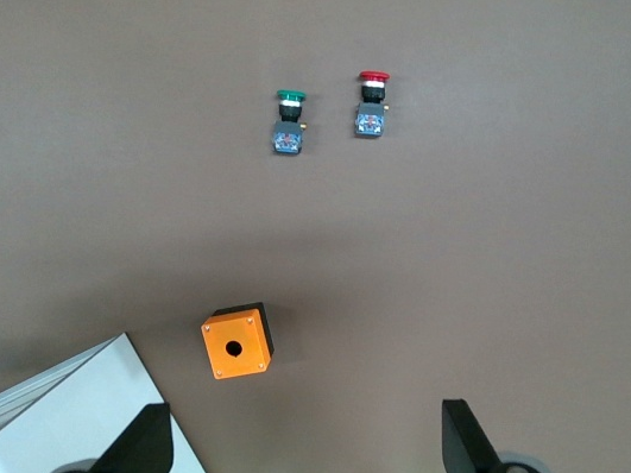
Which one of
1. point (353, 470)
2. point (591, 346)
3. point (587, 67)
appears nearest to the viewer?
point (587, 67)

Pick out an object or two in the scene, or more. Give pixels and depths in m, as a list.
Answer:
- cabinet (63, 430): 0.493 m

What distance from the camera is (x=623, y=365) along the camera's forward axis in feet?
2.058

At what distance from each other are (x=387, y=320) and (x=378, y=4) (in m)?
0.418

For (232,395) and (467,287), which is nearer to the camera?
(467,287)

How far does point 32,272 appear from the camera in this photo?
68.3 cm

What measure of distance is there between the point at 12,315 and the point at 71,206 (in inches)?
7.72

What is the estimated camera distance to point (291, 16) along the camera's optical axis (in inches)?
23.17

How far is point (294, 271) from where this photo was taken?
647 millimetres

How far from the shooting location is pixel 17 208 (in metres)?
0.667

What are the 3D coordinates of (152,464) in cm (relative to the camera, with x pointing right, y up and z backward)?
(-4.7, -6.7, -13.5)

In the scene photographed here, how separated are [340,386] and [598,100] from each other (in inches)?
20.57

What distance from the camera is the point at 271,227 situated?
639mm

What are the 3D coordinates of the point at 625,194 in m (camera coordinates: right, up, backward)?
(0.412, 0.056, -0.587)

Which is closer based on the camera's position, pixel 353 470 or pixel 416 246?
pixel 416 246

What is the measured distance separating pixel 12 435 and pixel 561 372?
66.6 centimetres

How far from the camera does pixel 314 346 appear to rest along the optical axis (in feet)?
2.178

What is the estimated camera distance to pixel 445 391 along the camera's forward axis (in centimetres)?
65.8
